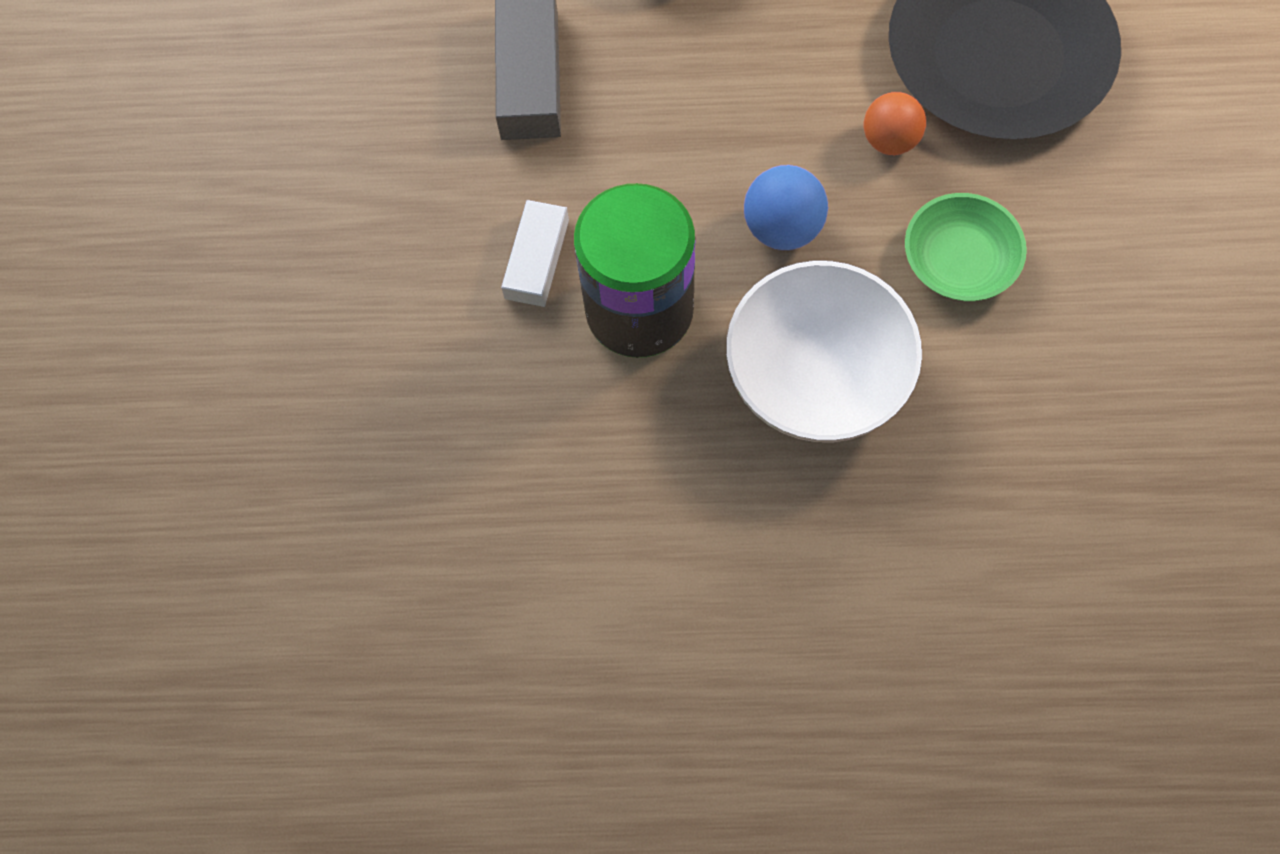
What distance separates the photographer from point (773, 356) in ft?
2.908

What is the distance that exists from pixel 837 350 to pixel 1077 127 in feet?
0.817

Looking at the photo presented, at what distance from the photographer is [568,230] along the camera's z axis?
0.928 metres

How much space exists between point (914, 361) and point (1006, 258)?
11.8 centimetres

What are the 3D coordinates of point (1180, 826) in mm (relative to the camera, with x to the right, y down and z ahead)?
(319, 236, 781)

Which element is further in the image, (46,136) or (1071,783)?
(46,136)

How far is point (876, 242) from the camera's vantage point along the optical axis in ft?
3.012

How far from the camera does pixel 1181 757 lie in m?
0.795

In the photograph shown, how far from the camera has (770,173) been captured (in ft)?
2.892

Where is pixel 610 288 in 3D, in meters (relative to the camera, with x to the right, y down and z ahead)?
(-0.018, -0.083, 0.796)

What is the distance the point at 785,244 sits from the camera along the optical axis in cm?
88.7

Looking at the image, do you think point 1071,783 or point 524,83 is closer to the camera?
point 1071,783

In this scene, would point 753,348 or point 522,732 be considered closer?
point 522,732

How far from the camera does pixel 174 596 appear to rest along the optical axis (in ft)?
2.778

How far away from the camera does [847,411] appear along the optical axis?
0.871 metres

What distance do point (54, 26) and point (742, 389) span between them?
0.601m

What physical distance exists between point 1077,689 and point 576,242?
410 mm
